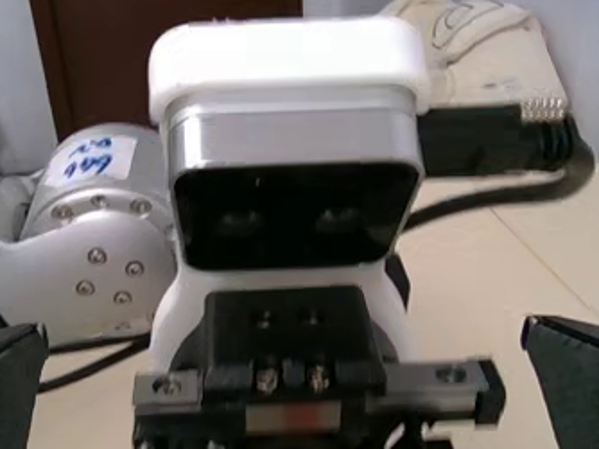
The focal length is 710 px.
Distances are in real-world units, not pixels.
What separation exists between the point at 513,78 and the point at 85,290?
3.764ft

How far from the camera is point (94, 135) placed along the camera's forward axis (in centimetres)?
23.9

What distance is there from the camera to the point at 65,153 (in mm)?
236

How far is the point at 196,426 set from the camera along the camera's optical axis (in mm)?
134

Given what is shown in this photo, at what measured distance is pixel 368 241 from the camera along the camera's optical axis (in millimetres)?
143

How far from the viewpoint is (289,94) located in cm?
11.7

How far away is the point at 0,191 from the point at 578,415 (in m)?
0.20

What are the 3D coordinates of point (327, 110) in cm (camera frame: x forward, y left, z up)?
(11.9, -0.4, 1.8)

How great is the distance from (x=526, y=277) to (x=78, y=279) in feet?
1.35

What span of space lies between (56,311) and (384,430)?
0.12 meters

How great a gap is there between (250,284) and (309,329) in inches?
0.65

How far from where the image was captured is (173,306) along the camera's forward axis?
167 mm

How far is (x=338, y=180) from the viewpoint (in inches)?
4.72

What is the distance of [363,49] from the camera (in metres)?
0.12

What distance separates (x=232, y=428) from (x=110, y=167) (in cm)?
11.6

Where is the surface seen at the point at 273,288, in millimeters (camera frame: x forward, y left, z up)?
(155, 6, -14)

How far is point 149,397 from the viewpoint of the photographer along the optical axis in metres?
0.13

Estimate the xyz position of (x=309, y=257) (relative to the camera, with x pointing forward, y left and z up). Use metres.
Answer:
(0.146, -0.001, -0.007)
